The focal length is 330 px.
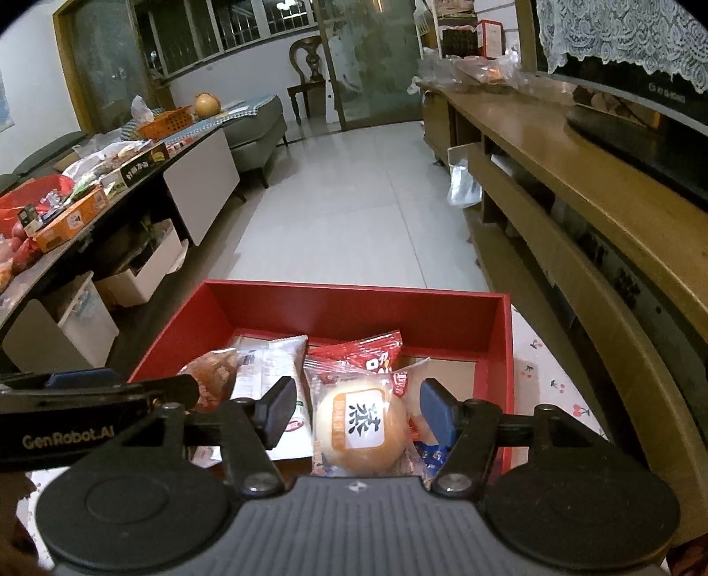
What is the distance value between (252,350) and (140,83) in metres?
2.85

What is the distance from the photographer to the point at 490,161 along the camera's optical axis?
518 mm

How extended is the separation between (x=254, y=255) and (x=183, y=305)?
792mm

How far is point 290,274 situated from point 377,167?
817 millimetres

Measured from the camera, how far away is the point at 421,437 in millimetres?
222

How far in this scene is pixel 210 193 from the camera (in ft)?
3.50

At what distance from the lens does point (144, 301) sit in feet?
2.30

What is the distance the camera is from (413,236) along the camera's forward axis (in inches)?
37.29

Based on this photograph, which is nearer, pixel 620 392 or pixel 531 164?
pixel 620 392

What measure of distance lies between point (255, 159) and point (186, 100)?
8.275 ft

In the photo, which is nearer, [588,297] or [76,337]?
[588,297]

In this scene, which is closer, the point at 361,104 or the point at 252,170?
the point at 252,170

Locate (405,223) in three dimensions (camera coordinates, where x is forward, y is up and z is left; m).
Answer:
(1.014, 0.266, -0.154)

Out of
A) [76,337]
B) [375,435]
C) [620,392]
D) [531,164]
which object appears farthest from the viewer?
[76,337]

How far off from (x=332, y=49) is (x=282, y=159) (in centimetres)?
101.7

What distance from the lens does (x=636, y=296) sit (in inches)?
9.26

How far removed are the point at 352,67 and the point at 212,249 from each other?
72.63 inches

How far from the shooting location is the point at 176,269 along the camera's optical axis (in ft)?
2.65

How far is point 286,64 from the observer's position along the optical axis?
2654mm

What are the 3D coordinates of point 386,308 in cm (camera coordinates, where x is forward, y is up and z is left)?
(26.2, -0.1, -2.4)

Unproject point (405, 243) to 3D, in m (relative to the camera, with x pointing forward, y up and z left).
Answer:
(0.929, 0.182, -0.140)

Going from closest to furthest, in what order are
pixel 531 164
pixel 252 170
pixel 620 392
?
pixel 620 392, pixel 531 164, pixel 252 170

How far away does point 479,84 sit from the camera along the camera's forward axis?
713 millimetres
